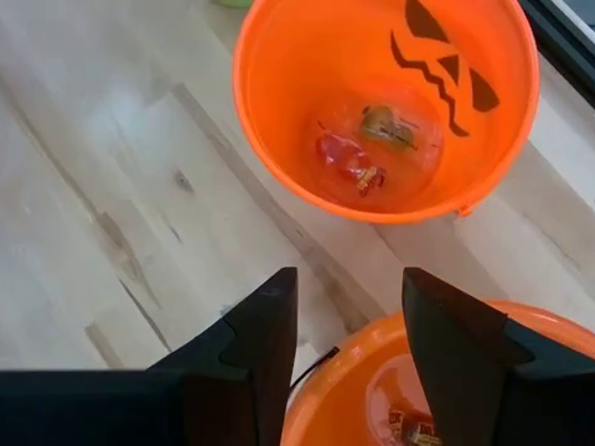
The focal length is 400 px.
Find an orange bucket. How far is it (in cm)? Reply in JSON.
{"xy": [438, 55], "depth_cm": 26.1}
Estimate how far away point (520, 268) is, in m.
0.29
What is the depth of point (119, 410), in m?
0.03
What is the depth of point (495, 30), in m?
0.21
